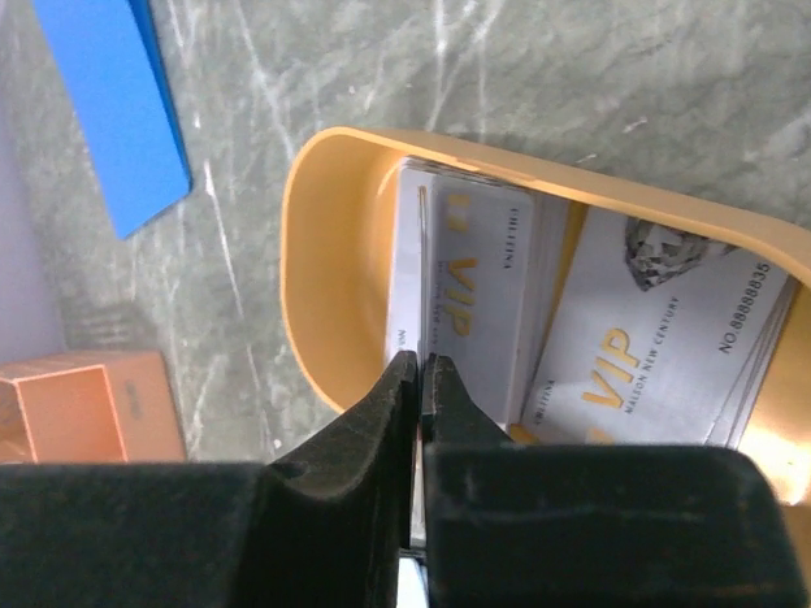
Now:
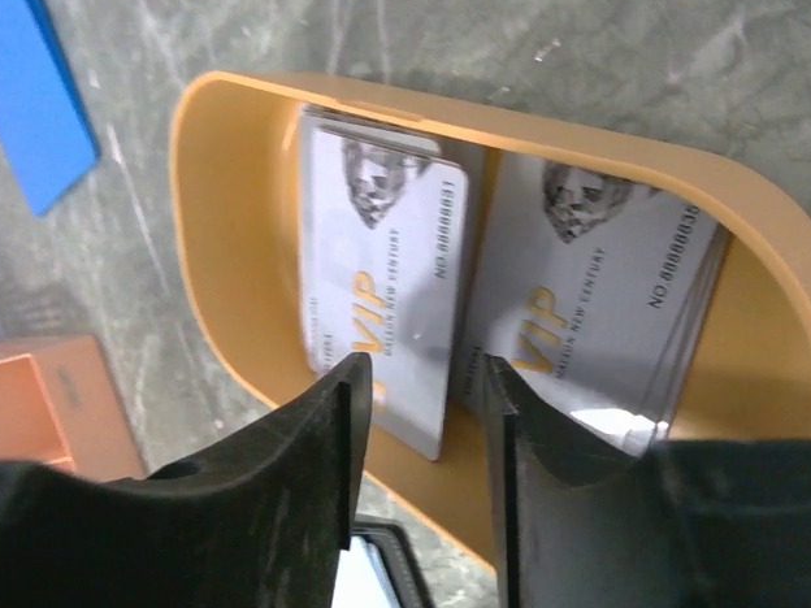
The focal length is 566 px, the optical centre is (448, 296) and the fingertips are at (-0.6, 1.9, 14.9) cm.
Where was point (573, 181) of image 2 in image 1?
[654, 237]
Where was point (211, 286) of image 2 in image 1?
[303, 312]
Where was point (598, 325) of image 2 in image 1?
[669, 366]
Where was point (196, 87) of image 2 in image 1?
[319, 139]
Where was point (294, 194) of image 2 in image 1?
[387, 235]
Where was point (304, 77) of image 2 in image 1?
[413, 134]
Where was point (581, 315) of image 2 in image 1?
[654, 355]
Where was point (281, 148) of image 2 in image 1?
[376, 194]
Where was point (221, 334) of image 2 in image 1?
[310, 356]
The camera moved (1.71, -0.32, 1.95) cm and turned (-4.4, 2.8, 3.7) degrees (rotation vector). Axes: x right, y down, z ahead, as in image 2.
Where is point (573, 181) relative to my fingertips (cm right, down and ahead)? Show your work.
Match in image 1: (654, 237)
Lens distortion: small
With the camera's turn undone = (654, 237) rotated by (4.4, -2.8, -3.7) degrees = (620, 182)
Parallax in x = 620 - 573 = 47 px
Pixels from centre = 620 - 448 = 172 px
Depth = (focal length * move right - pixels from centre * move ahead) / parallax = (566 * 1.71 - 172 * 1.95) / 47 = (967.86 - 335.4) / 47 = 632.46 / 47 = 13.5 cm
Right of the camera = (x - centre x) * depth / focal length = (573 - 448) * 13.5 / 566 = 3.0 cm
Down from the camera = (y - centre y) * depth / focal length = (181 - 296) * 13.5 / 566 = -2.7 cm
From the fingertips = (right, down, depth) - fingertips = (3.0, -2.7, 13.5) - (-0.6, 1.9, 14.9) = (3.6, -4.6, -1.4) cm
Between the fingers? no
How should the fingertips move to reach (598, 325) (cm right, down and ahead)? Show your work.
Match in image 1: (669, 366)
Lens distortion: small
With the camera's turn undone = (669, 366) rotated by (4.4, -2.8, -3.7) degrees = (639, 308)
Parallax in x = 639 - 598 = 41 px
Pixels from centre = 639 - 448 = 191 px
Depth = (focal length * move right - pixels from centre * move ahead) / parallax = (566 * 1.71 - 191 * 1.95) / 41 = (967.86 - 372.45) / 41 = 595.41 / 41 = 14.5 cm
Right of the camera = (x - centre x) * depth / focal length = (598 - 448) * 14.5 / 566 = 3.8 cm
Down from the camera = (y - centre y) * depth / focal length = (325 - 296) * 14.5 / 566 = 0.7 cm
From the fingertips = (right, down, depth) - fingertips = (3.8, 0.7, 14.5) - (-0.6, 1.9, 14.9) = (4.4, -1.2, -0.4) cm
Between the fingers? maybe
